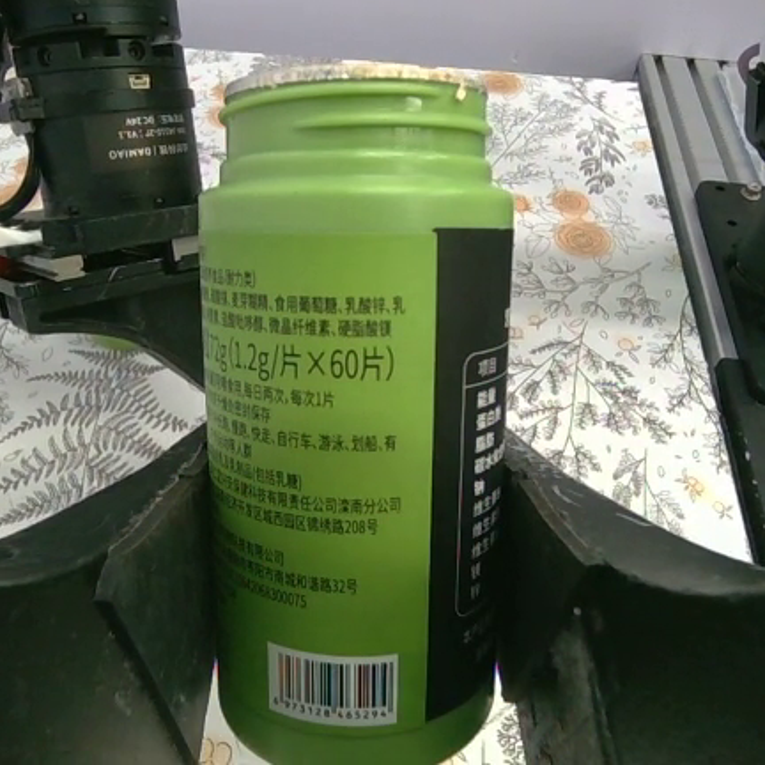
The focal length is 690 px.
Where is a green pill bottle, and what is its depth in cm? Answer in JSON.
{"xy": [355, 220], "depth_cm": 8.7}
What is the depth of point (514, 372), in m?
0.395
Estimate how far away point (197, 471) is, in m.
0.109
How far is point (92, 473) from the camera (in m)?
0.348
